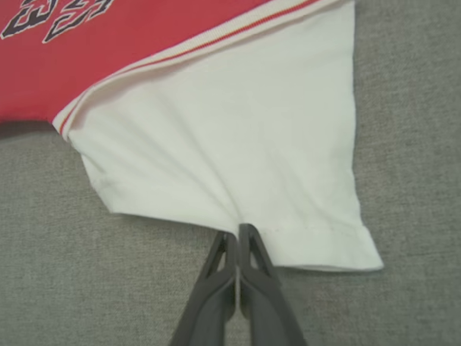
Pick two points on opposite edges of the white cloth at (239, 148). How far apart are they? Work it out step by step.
Actual size ~ 12.3 cm
Opposite edges: (85, 166), (354, 136)
Size in the image = sqrt((354 - 85)**2 + (166 - 136)**2) = 271 px
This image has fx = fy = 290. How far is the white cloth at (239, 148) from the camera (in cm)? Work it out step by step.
Distance from the camera = focal length * actual size / size in the image = 290 * 12.3 / 271 = 13.2 cm
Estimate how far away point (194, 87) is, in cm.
14.1
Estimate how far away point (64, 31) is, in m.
0.201
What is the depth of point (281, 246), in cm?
11.0
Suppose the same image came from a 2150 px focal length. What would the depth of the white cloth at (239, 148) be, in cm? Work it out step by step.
Distance from the camera = focal length * actual size / size in the image = 2150 * 12.3 / 271 = 97.6 cm
